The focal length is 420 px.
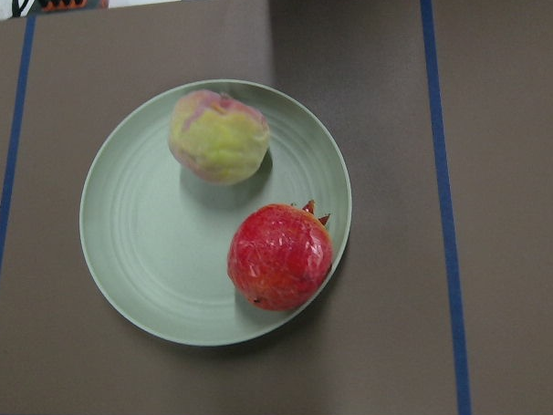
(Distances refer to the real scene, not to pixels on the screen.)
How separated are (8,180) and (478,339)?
0.443 meters

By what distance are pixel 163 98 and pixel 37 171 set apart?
0.481 feet

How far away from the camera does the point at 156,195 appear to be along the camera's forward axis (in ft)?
1.242

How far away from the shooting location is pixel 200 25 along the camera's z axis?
0.420 m

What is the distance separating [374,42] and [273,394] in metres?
0.326

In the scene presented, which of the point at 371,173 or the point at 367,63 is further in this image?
the point at 367,63

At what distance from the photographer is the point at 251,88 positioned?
0.369 m

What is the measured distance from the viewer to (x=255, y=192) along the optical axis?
0.373 metres

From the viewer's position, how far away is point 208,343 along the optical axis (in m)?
0.323

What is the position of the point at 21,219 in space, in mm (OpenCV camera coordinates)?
(-238, 11, 393)

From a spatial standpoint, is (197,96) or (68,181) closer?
(197,96)

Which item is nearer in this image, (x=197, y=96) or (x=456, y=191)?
(x=197, y=96)

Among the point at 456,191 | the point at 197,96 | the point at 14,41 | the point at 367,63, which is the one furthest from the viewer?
the point at 14,41

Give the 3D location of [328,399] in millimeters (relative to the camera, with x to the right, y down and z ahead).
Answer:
(42, 152, 333)

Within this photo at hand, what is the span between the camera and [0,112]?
42.1 cm

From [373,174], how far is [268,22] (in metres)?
0.184

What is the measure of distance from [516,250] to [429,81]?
0.542 feet

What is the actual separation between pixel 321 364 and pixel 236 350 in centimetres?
7.0

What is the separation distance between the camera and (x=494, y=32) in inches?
15.23

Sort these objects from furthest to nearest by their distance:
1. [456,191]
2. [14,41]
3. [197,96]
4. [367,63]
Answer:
[14,41] → [367,63] → [456,191] → [197,96]

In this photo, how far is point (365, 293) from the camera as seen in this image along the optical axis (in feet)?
1.141

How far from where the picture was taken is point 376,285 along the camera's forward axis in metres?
0.348

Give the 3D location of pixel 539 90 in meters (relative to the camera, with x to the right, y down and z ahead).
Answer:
(0.233, -0.103, 0.370)
